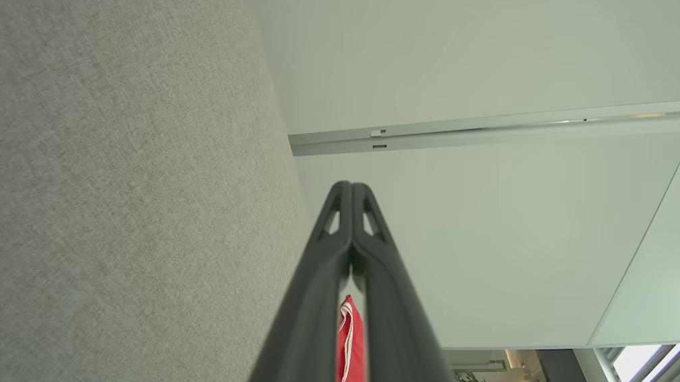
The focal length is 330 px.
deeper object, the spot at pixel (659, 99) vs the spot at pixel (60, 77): spot at pixel (659, 99)
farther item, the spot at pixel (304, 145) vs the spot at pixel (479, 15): spot at pixel (304, 145)
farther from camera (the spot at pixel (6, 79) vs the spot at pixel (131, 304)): spot at pixel (131, 304)
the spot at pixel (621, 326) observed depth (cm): 108.7
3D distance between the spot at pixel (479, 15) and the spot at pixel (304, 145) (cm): 45.7
